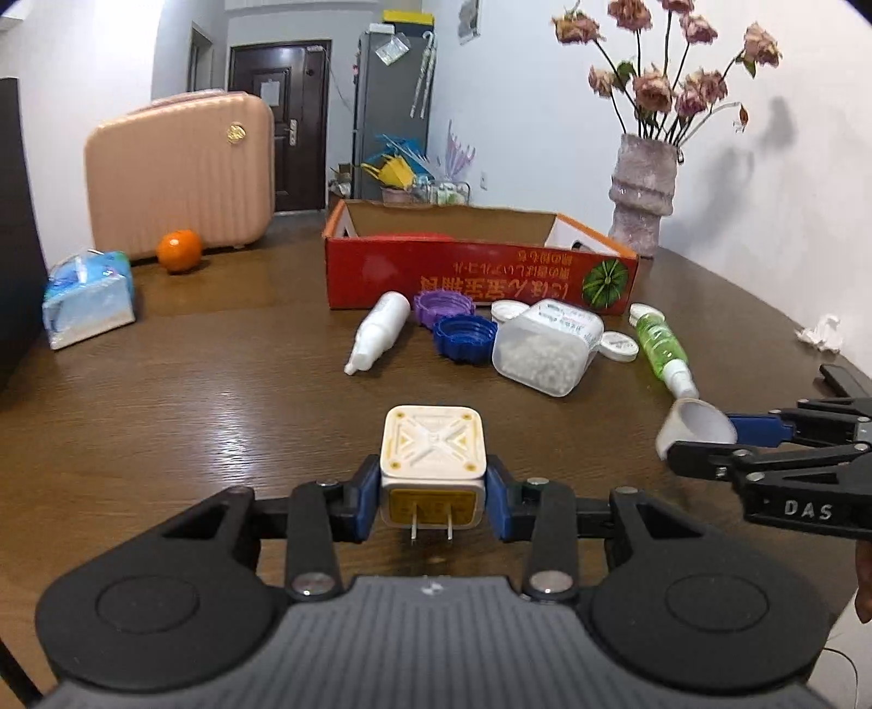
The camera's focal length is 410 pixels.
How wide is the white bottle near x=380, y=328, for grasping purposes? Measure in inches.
1.1 inches

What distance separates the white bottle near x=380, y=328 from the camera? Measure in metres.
0.294 metres

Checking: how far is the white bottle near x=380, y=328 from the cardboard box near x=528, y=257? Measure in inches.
6.5 inches

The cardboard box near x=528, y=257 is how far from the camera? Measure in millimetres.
368 millimetres

